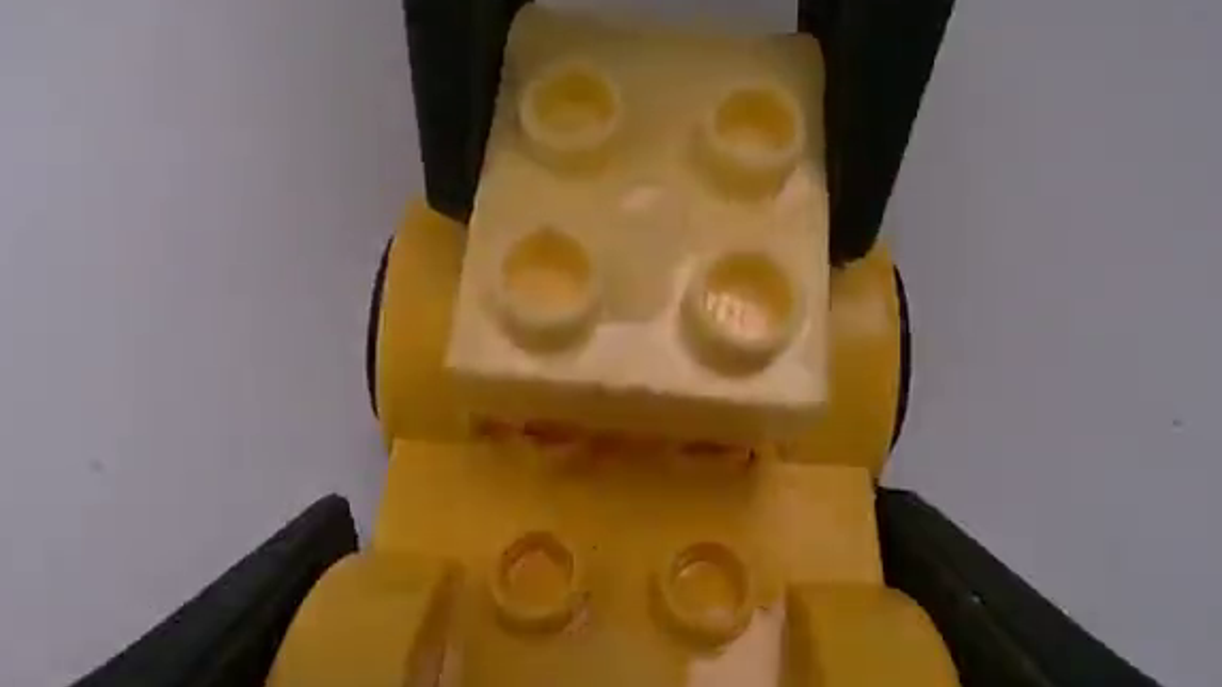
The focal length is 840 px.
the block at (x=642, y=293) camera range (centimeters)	7.2
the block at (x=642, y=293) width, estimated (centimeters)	3.2
